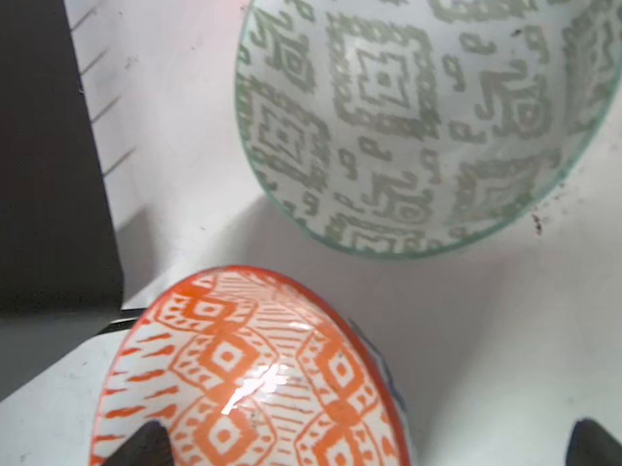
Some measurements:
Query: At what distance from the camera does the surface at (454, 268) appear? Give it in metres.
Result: Roughly 0.164 metres from the viewpoint.
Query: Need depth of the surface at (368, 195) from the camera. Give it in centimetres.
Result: 15.9 centimetres or so.
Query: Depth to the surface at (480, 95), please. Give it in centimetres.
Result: The camera is 15.4 centimetres from the surface at (480, 95).
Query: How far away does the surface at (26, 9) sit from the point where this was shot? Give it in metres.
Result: 0.249 metres, roughly.
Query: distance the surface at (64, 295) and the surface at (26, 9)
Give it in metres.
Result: Roughly 0.152 metres.
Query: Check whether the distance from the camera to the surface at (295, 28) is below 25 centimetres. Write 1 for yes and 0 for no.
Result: 1
